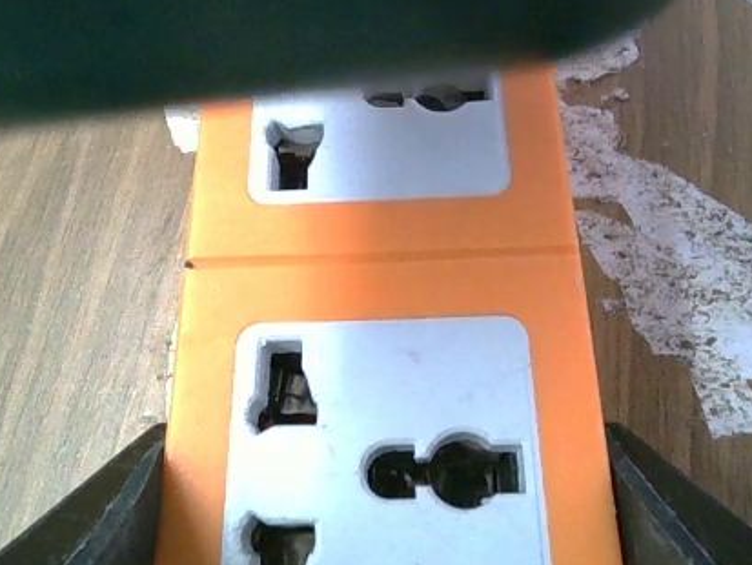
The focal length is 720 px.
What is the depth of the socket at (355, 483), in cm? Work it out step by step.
True size ≈ 3.5 cm
Endpoints: (226, 486), (541, 481)
Size in pixels = √((541 − 226)² + (486 − 481)²) = 315 px
Depth = focal length × true size ÷ size in pixels = 720 × 3.5 ÷ 315 = 8.0 cm
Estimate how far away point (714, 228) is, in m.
0.117
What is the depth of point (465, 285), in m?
0.086
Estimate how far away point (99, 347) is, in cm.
12.3
